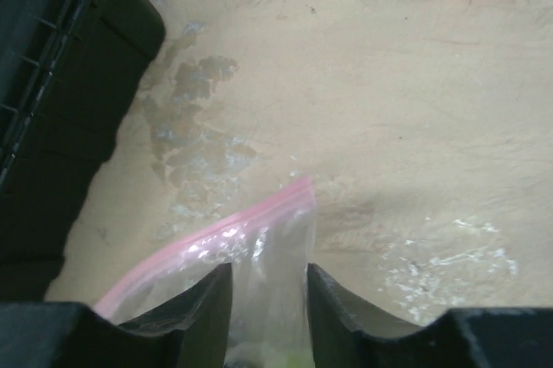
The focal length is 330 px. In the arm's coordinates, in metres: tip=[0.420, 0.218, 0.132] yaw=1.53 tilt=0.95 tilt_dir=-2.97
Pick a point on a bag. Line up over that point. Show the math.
Bag: pixel (260, 241)
Going straight down, the gripper lands at: (309, 261)
Error right in the picture ≈ -0.035 m
Error up in the picture ≈ 0.016 m
Picture right, in the arm's axes = (cos(yaw), sin(yaw)) = (cos(1.53), sin(1.53)) = (0.041, 0.999)
Picture up, in the arm's axes = (-sin(yaw), cos(yaw)) = (-0.999, 0.041)
Move = error right × picture right + error up × picture up = -0.035 × (0.041, 0.999) + 0.016 × (-0.999, 0.041) = (-0.017, -0.034) m
New position = tip + move = (0.420, 0.218) + (-0.017, -0.034) = (0.403, 0.184) m
Length of the move = √((-0.017)² + (-0.034)²) = 0.038 m
Already lined up (within 0.02 m)? 0.038 ≥ 0.02, so no
